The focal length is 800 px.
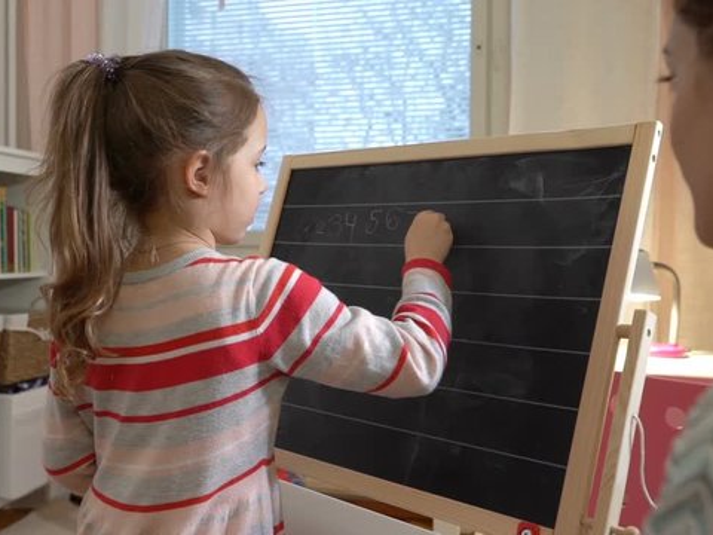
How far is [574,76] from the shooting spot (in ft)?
8.95

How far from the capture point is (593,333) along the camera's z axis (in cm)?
111

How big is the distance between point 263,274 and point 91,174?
0.27 metres

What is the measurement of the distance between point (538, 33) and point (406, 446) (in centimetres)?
193

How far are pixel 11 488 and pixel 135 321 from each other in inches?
82.4

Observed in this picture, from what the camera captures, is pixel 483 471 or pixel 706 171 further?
pixel 483 471

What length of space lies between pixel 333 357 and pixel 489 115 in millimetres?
2084

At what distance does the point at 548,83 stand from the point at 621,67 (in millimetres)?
234

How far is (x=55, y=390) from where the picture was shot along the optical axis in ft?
3.82

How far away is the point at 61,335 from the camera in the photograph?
107cm

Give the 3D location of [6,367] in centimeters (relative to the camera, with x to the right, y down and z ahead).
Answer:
(-123, 35, 276)

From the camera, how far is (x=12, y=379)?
2779 mm

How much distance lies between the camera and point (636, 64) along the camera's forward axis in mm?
2660

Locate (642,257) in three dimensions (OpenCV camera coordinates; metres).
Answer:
(0.75, -0.03, 2.15)

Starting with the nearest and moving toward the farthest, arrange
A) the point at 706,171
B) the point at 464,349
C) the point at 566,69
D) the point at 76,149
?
the point at 706,171
the point at 76,149
the point at 464,349
the point at 566,69

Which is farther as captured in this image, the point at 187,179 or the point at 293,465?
the point at 293,465

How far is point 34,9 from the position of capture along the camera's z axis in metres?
3.28

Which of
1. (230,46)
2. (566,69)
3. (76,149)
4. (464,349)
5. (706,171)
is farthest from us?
(230,46)

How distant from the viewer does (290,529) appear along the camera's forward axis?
140 centimetres

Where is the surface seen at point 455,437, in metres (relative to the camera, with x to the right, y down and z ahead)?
(0.15, 0.26, 1.23)

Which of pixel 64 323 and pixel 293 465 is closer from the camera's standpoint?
pixel 64 323

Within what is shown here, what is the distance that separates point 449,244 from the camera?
4.21 ft

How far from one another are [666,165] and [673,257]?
30cm
